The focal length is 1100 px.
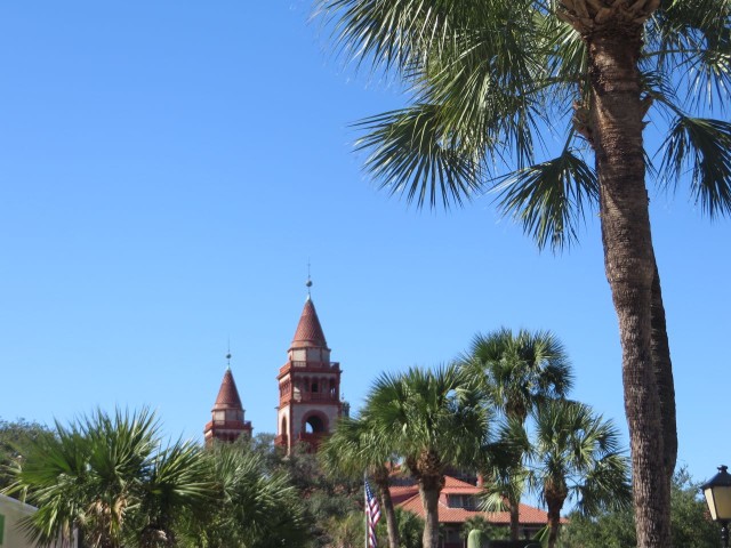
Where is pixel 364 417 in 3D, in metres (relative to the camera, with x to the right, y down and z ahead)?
(-0.01, 3.34, 25.69)

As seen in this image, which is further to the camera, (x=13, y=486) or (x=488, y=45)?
(x=13, y=486)

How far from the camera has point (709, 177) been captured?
12.9m

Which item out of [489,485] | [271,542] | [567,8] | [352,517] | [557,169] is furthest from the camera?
[352,517]

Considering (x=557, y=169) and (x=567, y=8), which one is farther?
(x=557, y=169)

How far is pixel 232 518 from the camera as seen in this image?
65.6 feet

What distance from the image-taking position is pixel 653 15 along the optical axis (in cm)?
1240

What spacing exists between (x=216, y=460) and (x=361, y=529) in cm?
2855

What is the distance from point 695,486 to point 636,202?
80.2 feet

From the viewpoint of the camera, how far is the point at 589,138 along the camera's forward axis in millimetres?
11328

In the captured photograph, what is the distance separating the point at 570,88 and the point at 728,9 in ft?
6.23

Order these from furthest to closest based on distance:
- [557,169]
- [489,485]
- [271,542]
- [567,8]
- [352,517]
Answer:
[352,517] > [489,485] > [271,542] > [557,169] > [567,8]

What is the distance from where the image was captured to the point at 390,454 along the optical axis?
24.6m

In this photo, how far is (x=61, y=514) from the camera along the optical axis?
1445 cm

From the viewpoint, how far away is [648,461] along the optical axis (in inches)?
384

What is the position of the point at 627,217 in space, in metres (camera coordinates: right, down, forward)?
(2.46, -0.53, 10.34)

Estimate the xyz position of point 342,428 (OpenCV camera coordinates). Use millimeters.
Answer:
(-555, 3665, 26078)

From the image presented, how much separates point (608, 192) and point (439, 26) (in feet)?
7.83

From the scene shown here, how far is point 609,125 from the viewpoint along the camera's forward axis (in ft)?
34.7

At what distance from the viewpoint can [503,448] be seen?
79.8 ft

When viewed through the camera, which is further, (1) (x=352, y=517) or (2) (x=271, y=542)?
(1) (x=352, y=517)

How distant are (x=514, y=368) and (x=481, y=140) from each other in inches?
671

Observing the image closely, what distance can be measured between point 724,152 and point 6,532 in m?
10.7
